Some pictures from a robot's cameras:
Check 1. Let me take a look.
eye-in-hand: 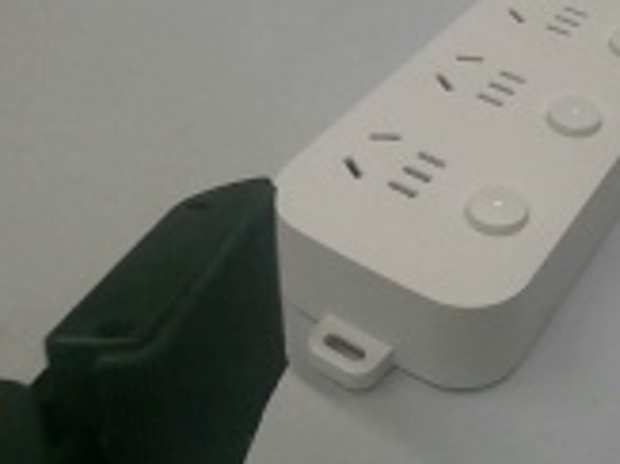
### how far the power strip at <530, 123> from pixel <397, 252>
5.7 centimeters

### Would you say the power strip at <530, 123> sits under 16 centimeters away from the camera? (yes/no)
no

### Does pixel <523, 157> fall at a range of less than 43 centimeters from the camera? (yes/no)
yes

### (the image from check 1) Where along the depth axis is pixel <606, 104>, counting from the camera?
21.4 centimeters

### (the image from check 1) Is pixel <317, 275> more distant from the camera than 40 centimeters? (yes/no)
no

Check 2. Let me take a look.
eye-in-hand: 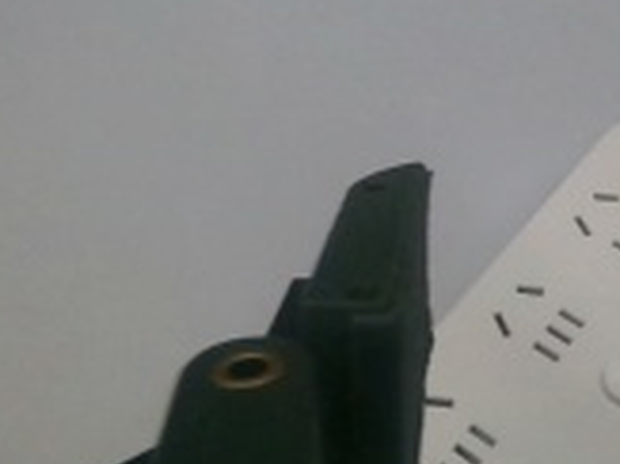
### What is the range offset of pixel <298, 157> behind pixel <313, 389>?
23.8 centimeters

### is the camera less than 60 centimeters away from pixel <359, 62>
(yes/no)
yes

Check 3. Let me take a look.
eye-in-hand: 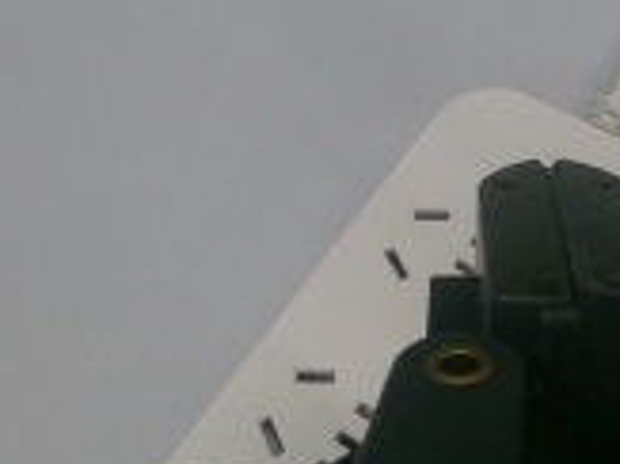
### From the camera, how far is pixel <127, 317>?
21.3 centimeters

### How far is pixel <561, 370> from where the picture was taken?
7.5 centimeters

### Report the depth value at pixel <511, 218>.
9.1 centimeters

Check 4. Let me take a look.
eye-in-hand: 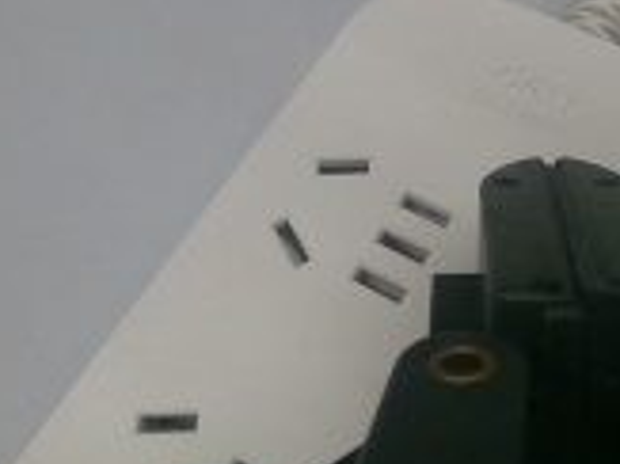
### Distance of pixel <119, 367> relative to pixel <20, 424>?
4.2 centimeters

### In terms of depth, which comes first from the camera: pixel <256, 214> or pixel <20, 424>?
pixel <256, 214>

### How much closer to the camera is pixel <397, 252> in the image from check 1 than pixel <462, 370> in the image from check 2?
3.4 centimeters

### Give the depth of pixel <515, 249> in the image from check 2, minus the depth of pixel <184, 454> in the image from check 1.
16.1 centimeters

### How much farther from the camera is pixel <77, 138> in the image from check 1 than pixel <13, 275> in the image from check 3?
3.8 centimeters

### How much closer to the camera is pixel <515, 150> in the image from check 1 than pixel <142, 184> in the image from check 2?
10.5 centimeters

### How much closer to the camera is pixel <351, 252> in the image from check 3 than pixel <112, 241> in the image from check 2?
11.8 centimeters

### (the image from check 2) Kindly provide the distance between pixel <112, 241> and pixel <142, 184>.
2.5 centimeters

